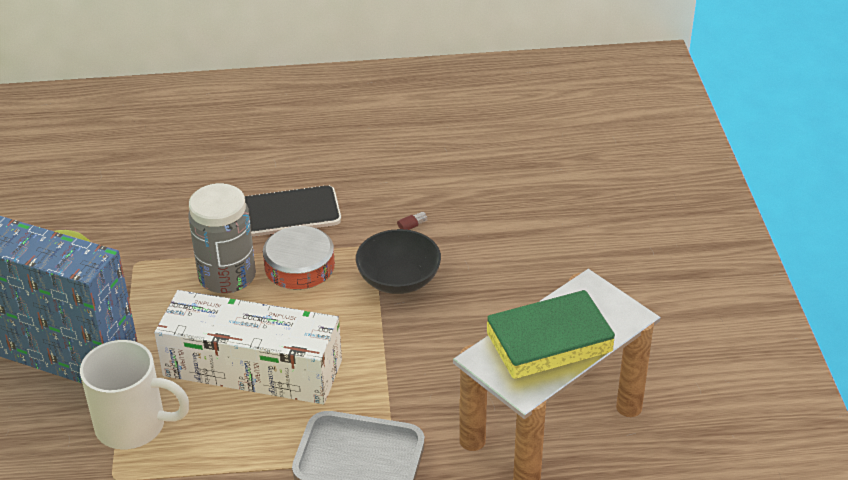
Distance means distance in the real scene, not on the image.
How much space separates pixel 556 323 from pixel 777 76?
76.59 inches

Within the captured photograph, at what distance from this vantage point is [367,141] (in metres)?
1.88

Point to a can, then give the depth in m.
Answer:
[298, 257], 1.647 m

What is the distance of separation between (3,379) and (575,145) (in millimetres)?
796

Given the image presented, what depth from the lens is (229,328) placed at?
150.7cm

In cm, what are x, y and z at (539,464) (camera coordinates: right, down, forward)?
(11.6, 22.6, 139.6)

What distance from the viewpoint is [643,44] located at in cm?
204.9

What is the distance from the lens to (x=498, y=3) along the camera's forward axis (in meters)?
1.99

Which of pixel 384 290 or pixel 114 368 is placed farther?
pixel 384 290

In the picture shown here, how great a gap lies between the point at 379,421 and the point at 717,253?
0.49 metres

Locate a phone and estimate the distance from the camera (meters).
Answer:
[293, 209], 1.757 meters

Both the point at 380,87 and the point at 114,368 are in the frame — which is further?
the point at 380,87

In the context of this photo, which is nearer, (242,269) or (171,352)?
(171,352)

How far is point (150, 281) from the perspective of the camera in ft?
5.48

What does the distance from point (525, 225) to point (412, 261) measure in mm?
160

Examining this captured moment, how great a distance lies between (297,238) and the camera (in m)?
1.67

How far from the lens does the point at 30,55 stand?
196.3 centimetres

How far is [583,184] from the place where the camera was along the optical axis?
180.3 cm

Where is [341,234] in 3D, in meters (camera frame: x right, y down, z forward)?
(-0.103, -0.007, 1.733)
